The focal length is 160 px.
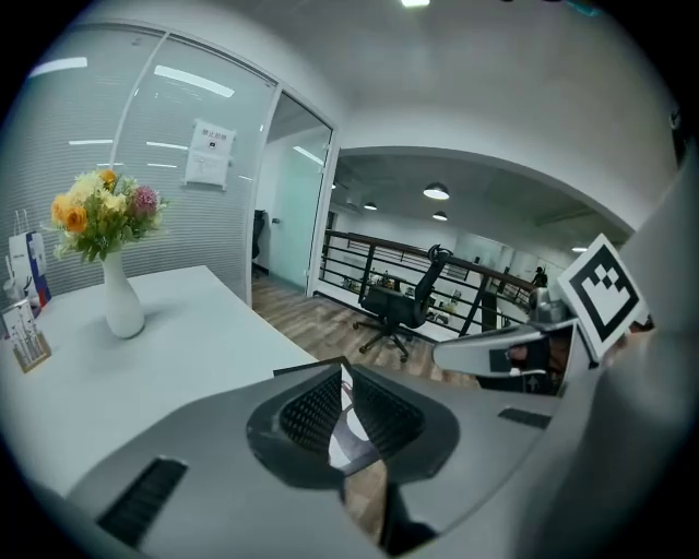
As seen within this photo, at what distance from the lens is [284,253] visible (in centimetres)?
267.7

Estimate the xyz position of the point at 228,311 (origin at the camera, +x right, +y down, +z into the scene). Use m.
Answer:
(-0.363, 0.092, 0.428)

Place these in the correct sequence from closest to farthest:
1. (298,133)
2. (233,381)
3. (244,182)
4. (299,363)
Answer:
(233,381), (299,363), (244,182), (298,133)

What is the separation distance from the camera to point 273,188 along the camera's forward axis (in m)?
2.641

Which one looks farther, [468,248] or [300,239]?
[468,248]

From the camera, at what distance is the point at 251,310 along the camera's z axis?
0.460m

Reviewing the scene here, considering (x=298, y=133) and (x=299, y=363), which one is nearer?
(x=299, y=363)

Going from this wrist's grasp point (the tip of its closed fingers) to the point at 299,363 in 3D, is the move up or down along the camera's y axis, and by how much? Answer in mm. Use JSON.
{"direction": "down", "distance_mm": 120}

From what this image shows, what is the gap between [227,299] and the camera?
1.594 ft

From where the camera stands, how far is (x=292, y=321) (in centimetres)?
182.7

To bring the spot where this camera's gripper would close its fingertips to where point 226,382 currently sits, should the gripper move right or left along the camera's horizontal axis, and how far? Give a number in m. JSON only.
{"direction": "left", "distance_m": 0.233}

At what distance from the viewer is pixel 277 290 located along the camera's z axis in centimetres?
251.7

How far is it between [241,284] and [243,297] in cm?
15.1

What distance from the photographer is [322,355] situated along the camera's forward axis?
4.653 ft

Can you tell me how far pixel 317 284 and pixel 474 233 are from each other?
576.4 cm

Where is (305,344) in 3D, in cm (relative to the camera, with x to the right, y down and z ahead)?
(-42.8, 61.5, 151.5)

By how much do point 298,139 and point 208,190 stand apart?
207.1 cm

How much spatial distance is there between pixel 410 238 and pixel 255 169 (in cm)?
586.3

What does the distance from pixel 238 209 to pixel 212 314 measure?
132.0 centimetres

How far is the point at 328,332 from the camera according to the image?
176.0 cm

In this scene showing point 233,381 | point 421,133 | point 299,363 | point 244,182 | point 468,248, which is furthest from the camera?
point 468,248

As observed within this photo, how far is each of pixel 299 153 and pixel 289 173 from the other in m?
0.363

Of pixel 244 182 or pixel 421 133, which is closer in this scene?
pixel 244 182

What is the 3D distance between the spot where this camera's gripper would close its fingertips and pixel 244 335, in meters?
0.374

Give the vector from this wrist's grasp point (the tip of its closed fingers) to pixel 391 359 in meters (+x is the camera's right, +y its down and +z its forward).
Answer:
(0.405, 0.718, 1.391)

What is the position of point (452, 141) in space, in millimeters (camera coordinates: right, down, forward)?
(1176, -1598, 1354)

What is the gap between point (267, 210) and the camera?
9.238 feet
